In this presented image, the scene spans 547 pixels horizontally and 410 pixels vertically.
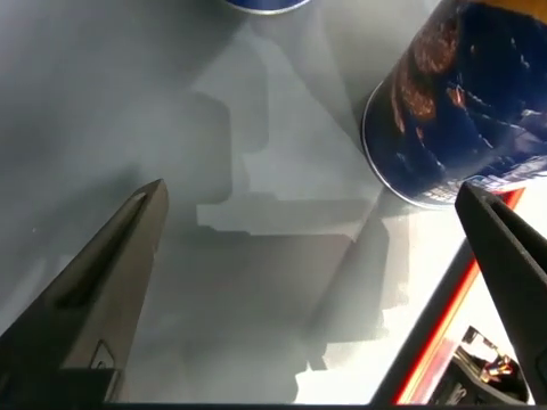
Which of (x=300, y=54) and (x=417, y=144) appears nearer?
(x=417, y=144)

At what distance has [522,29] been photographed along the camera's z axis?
72 mm

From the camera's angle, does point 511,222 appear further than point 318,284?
No

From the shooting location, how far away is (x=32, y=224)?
0.511 ft

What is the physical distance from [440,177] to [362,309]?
0.063m

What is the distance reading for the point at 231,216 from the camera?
0.160 meters

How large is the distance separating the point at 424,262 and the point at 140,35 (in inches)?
6.39

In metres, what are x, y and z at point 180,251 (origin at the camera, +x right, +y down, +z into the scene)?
(-0.038, 0.019, 0.156)

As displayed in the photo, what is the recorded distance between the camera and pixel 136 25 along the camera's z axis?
0.174 meters

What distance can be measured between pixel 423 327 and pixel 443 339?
11 millimetres

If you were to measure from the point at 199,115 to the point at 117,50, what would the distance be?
0.158 ft

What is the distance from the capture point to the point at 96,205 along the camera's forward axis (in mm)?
158

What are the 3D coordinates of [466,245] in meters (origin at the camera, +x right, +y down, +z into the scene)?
(0.085, 0.018, 0.160)

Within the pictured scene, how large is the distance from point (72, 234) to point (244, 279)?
0.239ft

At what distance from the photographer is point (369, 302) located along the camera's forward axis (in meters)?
0.154

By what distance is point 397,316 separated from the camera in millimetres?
154

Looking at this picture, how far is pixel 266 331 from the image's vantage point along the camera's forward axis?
0.151m

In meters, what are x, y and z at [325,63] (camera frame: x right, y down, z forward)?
(0.024, -0.066, 0.175)

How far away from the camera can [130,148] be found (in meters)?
0.164

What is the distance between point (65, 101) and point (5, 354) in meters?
0.128
